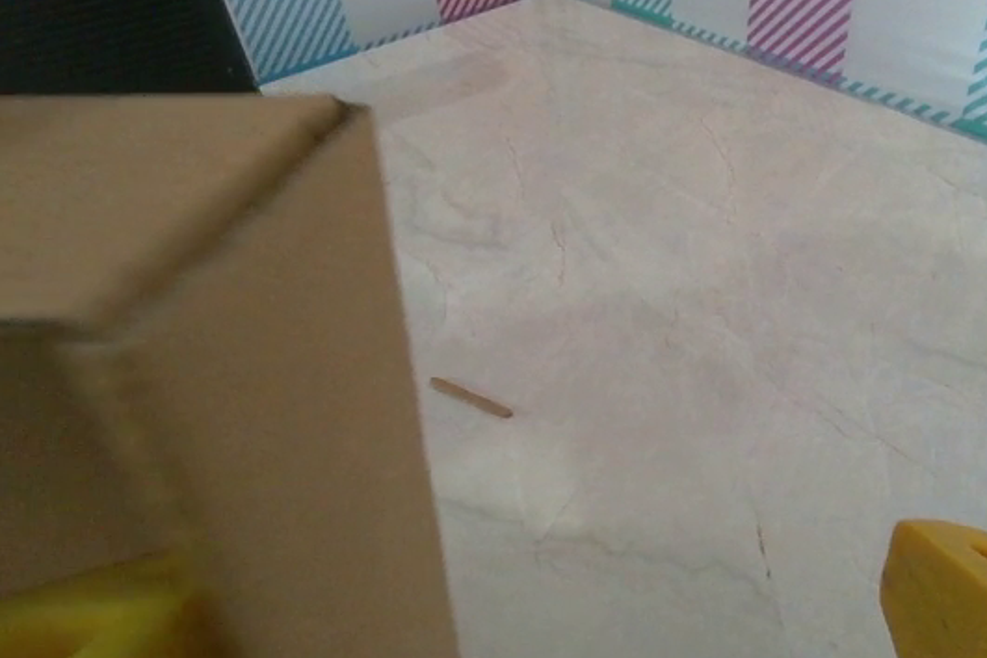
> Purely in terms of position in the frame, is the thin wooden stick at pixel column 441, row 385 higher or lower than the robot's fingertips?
The thin wooden stick at pixel column 441, row 385 is higher in the frame.
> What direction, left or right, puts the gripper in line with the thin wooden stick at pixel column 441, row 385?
Left, I think.
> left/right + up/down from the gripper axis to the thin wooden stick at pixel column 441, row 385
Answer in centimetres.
The gripper should go 5.3 cm left and 8.8 cm down.
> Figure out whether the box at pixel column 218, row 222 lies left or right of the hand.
left
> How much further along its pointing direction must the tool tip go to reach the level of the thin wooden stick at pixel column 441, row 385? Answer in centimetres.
Looks like 17.3 cm.
